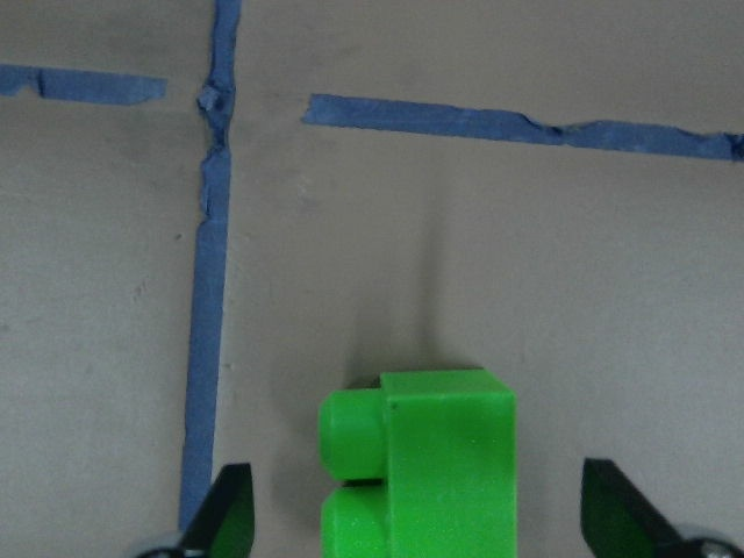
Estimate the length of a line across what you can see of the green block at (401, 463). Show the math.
True span ≈ 5.6 cm
Edge pixels: (323, 463), (515, 463)
Span in pixels = 515 − 323 = 192 px
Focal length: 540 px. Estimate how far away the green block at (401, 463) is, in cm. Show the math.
Distance = focal length × true span ÷ span in pixels = 540 × 5.6 ÷ 192 = 15.8 cm
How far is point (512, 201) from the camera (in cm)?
18.5
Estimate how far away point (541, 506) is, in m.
0.19
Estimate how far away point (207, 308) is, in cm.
18.2
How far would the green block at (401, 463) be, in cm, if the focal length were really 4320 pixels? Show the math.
Distance = focal length × true span ÷ span in pixels = 4320 × 5.6 ÷ 192 = 126.0 cm
